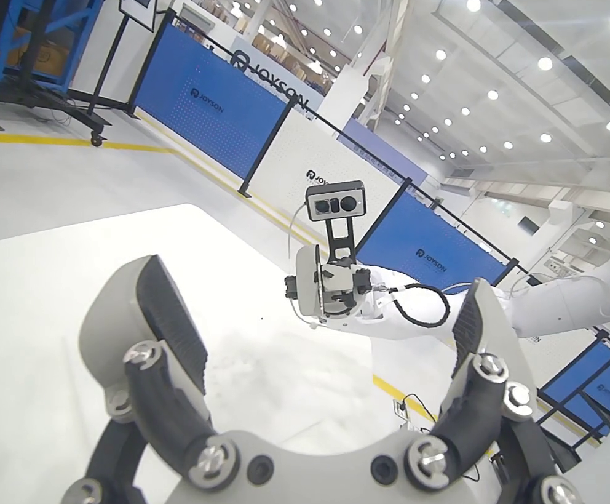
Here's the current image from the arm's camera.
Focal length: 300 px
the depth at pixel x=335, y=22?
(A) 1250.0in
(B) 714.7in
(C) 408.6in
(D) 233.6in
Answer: (D)
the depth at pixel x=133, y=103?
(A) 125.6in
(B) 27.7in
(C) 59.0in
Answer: (A)
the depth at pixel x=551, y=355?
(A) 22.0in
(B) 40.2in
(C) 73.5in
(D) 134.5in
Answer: (D)
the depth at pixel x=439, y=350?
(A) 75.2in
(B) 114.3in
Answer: (B)
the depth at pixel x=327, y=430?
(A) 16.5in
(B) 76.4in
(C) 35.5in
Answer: (A)
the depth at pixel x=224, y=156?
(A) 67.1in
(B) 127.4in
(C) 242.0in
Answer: (B)
